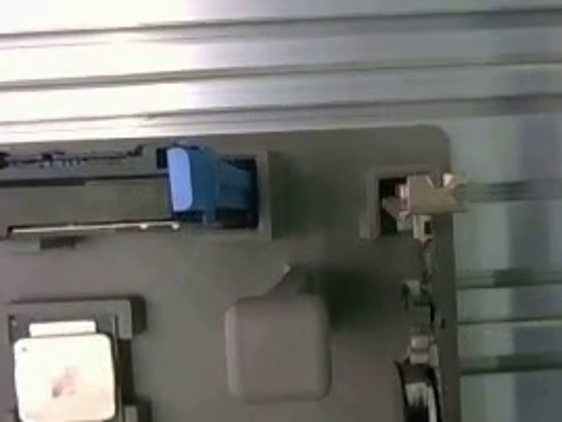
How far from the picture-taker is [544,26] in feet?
1.21

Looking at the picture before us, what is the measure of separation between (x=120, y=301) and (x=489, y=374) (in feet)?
0.56

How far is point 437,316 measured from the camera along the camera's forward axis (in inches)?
11.57

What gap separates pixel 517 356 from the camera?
1.220 ft

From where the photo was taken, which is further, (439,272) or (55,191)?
(439,272)

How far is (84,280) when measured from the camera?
0.38 meters

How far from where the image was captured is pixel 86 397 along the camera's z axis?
366mm

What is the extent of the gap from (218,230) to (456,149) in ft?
0.38

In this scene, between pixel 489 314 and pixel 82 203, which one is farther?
pixel 489 314

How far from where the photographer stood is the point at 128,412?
1.208 feet

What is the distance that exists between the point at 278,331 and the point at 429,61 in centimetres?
18.8

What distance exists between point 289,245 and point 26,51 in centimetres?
14.9

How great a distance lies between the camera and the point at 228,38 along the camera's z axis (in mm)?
383

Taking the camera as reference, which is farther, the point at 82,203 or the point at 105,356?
the point at 105,356

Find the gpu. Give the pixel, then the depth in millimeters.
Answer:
(427, 347), 299 millimeters

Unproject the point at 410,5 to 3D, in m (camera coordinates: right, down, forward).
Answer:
(0.060, -0.094, 0.375)

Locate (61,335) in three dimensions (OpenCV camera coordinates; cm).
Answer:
(-9.4, 5.4, 36.8)

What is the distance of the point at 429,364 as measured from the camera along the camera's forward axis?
0.29 meters
